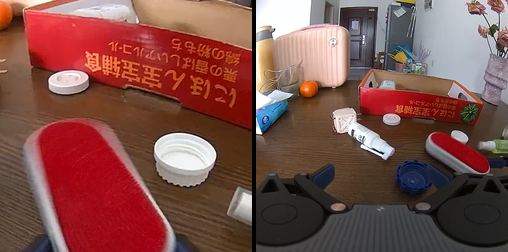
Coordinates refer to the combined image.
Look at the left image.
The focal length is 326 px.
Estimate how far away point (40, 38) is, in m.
0.331
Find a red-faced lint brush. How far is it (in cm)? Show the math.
Pixel: (102, 200)
Edges: (51, 243), (159, 206)
Size in the image = √((159 − 51)² + (243 − 206)²) = 114 px
True size ≈ 5.0 cm
Depth = focal length × true size ÷ size in the image = 326 × 5.0 ÷ 114 = 14.3 cm
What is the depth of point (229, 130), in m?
0.260
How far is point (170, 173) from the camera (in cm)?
20.6
